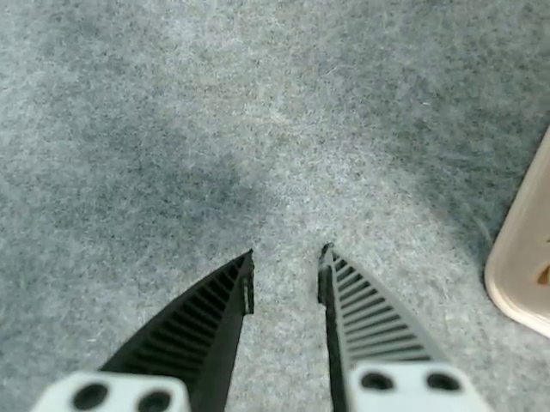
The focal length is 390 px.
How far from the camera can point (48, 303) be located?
167 mm

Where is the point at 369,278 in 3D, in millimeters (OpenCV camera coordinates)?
(28, 21, 114)

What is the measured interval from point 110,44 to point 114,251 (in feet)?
0.317

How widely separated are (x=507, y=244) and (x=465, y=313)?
0.111 feet

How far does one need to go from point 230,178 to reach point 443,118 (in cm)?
9.7

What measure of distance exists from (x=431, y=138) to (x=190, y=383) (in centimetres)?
14.1

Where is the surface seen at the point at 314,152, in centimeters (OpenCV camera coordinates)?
(1.8, -2.4, 17.1)

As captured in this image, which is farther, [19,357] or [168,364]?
[19,357]

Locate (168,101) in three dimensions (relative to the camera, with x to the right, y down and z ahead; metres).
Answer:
(-0.048, -0.048, 0.177)

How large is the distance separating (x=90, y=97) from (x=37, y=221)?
6.1 centimetres

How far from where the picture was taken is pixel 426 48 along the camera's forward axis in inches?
6.93

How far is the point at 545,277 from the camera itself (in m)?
0.159

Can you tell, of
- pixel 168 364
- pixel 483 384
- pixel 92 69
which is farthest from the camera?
pixel 92 69

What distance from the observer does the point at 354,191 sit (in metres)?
0.168

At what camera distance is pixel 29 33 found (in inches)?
7.27

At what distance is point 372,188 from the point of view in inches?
6.61

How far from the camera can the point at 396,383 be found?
7.6cm

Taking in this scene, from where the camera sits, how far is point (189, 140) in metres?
0.174

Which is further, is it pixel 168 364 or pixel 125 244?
pixel 125 244

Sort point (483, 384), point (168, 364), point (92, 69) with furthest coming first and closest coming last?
point (92, 69), point (483, 384), point (168, 364)

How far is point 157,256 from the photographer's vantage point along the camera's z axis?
0.550 ft

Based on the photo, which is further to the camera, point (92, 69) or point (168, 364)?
point (92, 69)

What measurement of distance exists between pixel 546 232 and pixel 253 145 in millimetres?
129
